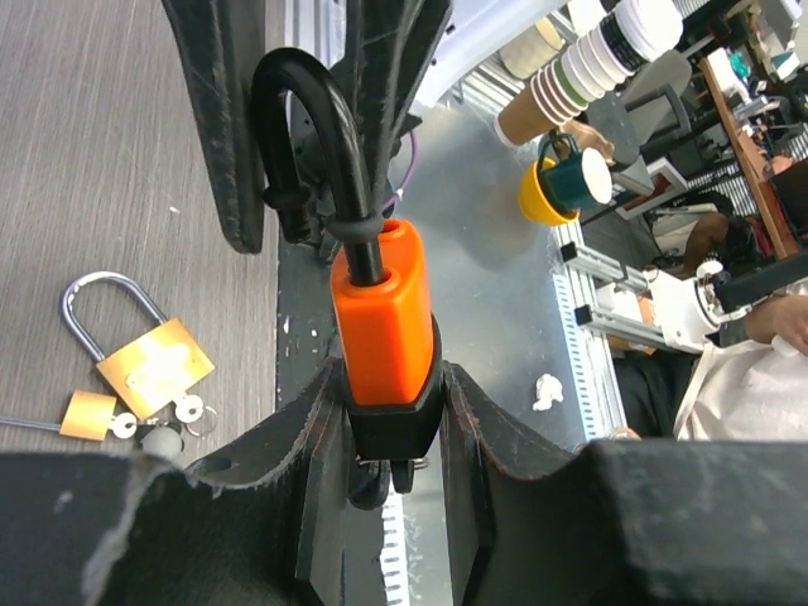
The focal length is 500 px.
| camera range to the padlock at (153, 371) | 35cm |
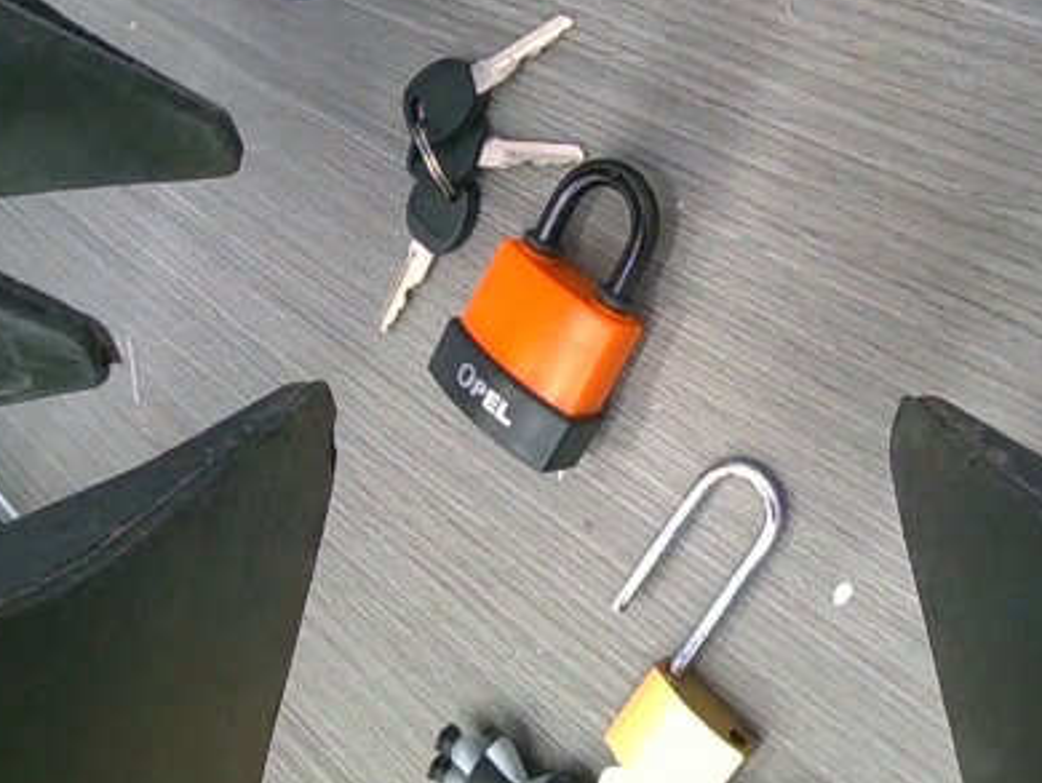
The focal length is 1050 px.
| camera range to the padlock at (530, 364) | 25cm |
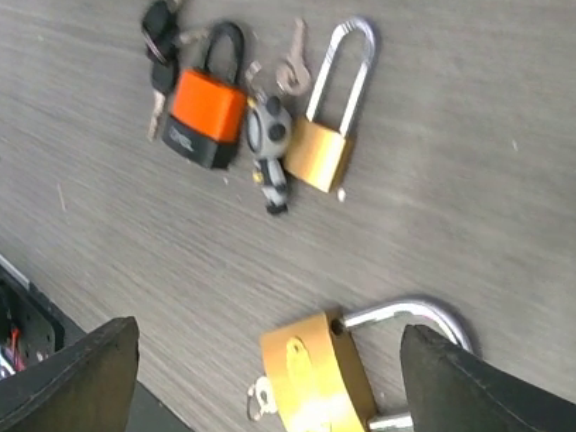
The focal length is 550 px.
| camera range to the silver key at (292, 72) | 26cm |
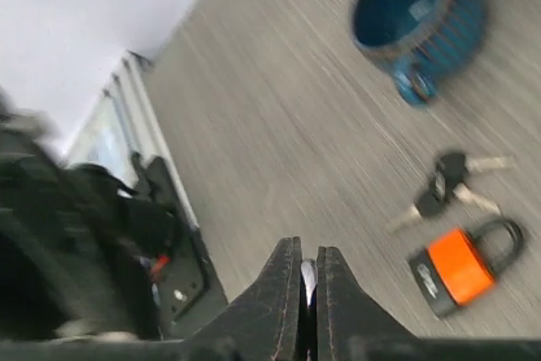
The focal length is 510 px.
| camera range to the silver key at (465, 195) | 34cm |
